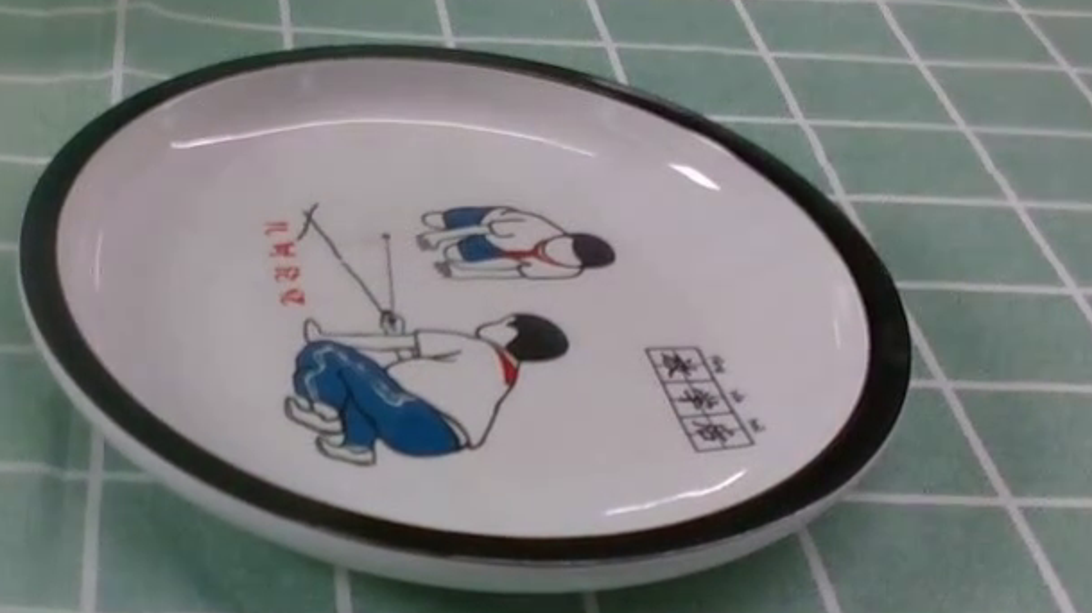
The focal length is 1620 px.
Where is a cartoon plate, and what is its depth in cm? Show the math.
Pixel: (456, 310)
Edges: (21, 238), (903, 401)
Span in pixels = sqrt((903 - 21)**2 + (401 - 238)**2) = 897 px
Actual span ~ 18.7 cm
Distance from the camera = focal length * actual span / span in pixels = 1620 * 18.7 / 897 = 33.8 cm
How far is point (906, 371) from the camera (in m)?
0.345
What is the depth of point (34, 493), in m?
0.321
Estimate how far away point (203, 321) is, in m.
0.358
